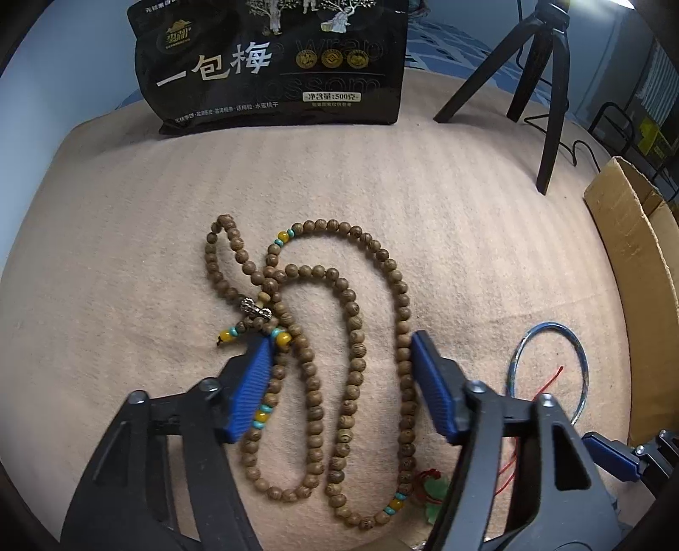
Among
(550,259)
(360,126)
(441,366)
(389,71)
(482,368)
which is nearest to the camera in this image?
(441,366)

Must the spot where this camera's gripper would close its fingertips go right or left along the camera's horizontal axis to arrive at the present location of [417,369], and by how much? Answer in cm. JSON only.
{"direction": "right", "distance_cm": 3.3}

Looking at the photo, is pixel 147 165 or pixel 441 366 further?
pixel 147 165

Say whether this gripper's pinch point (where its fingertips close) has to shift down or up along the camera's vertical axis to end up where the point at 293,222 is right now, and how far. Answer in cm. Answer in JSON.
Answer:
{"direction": "up", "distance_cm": 6.0}

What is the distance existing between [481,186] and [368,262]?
0.11 meters

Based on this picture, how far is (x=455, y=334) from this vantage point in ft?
0.38

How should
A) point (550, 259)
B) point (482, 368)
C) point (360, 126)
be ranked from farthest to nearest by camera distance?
point (360, 126) > point (550, 259) > point (482, 368)

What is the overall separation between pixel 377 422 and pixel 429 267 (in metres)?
0.08

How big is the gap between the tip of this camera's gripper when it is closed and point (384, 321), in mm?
26

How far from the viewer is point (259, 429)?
0.308ft

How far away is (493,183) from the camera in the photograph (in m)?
0.17

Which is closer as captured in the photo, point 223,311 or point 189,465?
point 189,465

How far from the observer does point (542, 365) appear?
0.346 ft

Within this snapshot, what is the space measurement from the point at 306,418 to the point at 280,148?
0.18m

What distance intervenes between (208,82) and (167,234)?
0.472 feet

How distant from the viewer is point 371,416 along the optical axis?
0.10m

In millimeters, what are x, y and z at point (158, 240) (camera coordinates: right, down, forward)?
(-117, -17, 139)

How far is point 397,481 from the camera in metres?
0.08

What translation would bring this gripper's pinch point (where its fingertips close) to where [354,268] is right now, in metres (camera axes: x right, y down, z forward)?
(0.008, -0.034, 0.002)

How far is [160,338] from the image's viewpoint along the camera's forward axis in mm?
111

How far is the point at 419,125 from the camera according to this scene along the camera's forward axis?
20.1 centimetres

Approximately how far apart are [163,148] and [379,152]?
0.648 feet

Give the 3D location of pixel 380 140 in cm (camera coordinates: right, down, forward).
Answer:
(3.1, -9.9, 18.6)

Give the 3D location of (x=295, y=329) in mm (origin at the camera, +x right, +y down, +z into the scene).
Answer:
(-20, 28, 114)

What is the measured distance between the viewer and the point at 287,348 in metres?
0.11

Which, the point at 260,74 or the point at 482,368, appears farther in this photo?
the point at 260,74

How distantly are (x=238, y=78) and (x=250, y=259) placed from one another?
163mm
